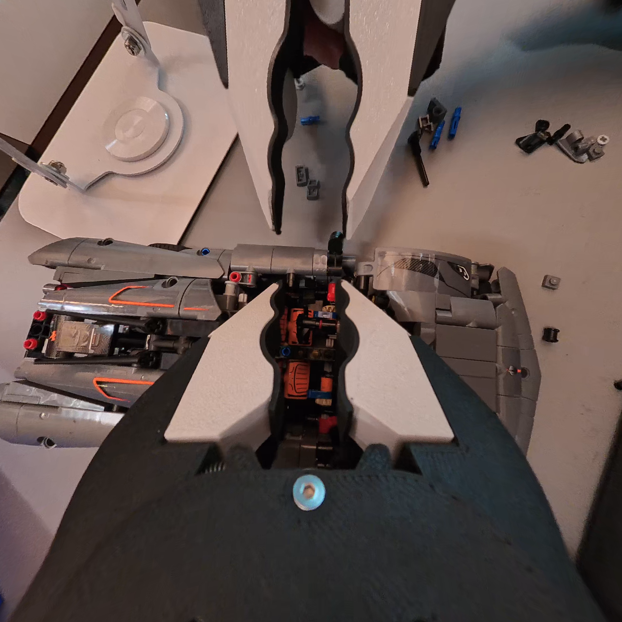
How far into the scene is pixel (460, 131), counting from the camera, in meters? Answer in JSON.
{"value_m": 0.203}
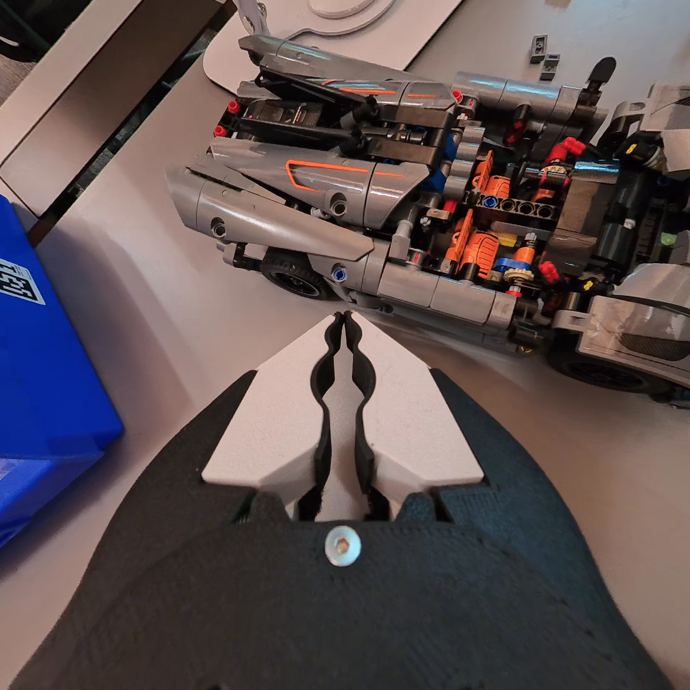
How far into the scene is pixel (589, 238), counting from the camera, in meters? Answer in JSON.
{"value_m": 0.118}
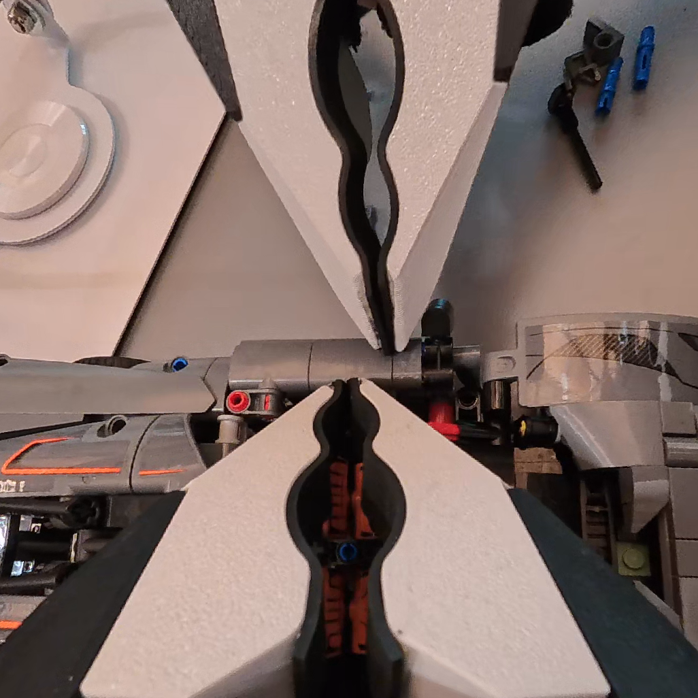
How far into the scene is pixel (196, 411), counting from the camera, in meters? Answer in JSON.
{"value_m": 0.155}
